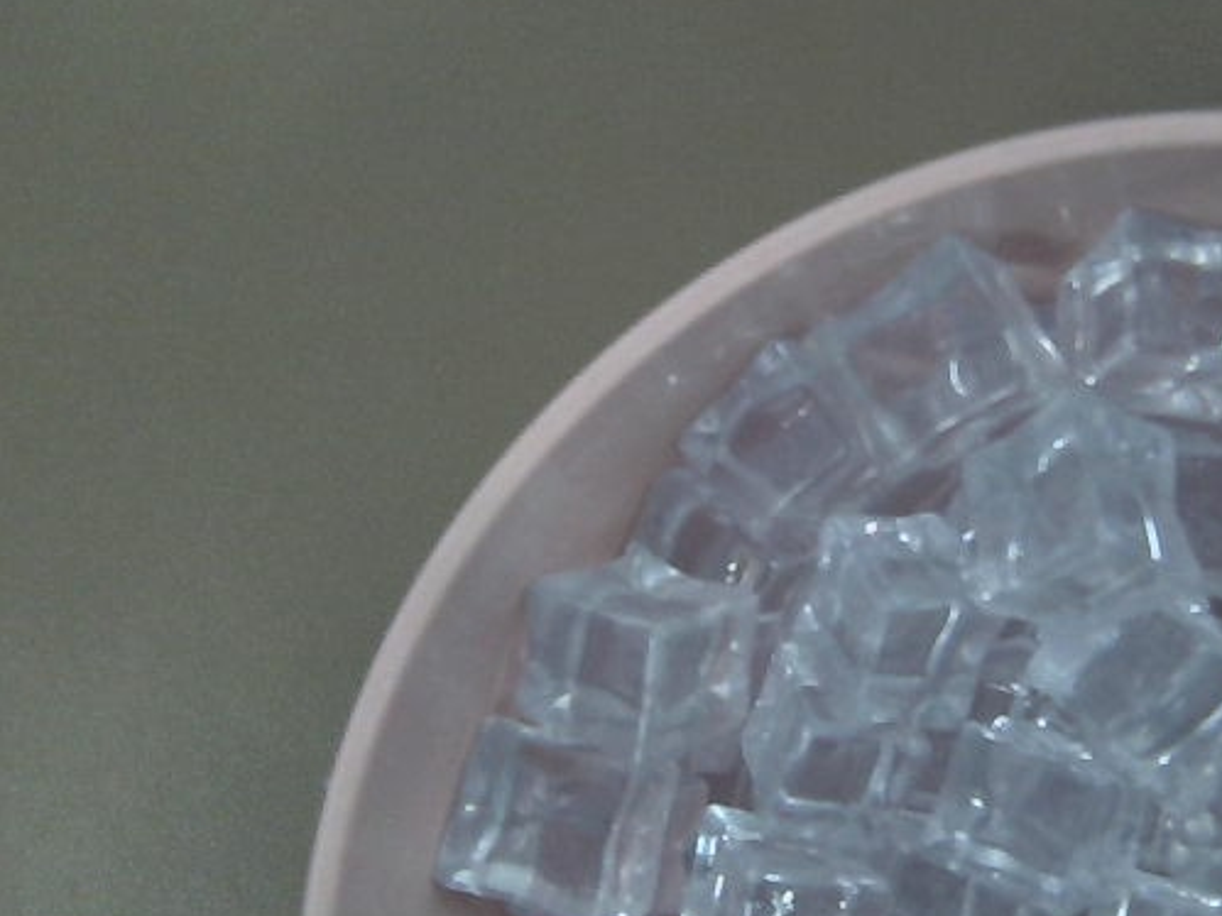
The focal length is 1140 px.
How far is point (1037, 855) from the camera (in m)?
0.158
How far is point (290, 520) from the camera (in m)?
0.222
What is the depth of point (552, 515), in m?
0.136
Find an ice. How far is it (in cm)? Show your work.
Position in the image: (559, 831)
Edges: (455, 801), (661, 855)
Span in the image = √((661 − 455)² + (855 − 801)²) = 213 px
Physical span ≈ 2.9 cm
Depth = focal length × physical span ÷ span in the image = 1140 × 2.9 ÷ 213 = 15.5 cm
